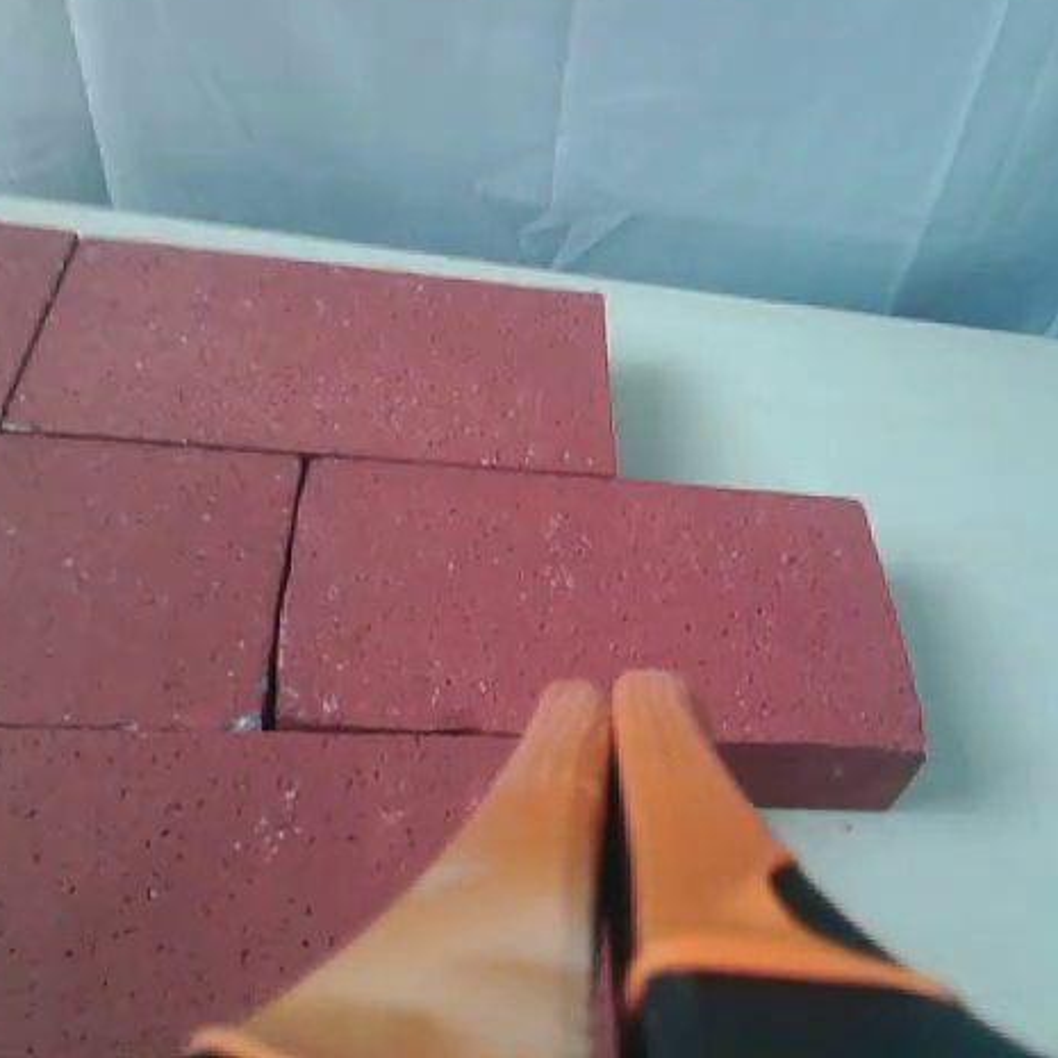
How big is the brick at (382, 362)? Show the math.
Actual size: about 23.0 cm
Edges: (44, 333), (606, 382)
Apparent size = sqrt((606 - 44)^2 + (382 - 333)^2) = 564 px
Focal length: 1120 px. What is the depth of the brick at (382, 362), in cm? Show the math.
Distance = focal length * actual size / apparent size = 1120 * 23.0 / 564 = 45.7 cm
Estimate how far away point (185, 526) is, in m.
0.410
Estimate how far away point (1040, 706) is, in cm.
49.2
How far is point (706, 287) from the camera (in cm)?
68.8
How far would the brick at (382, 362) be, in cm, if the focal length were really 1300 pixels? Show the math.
Distance = focal length * actual size / apparent size = 1300 * 23.0 / 564 = 53.0 cm
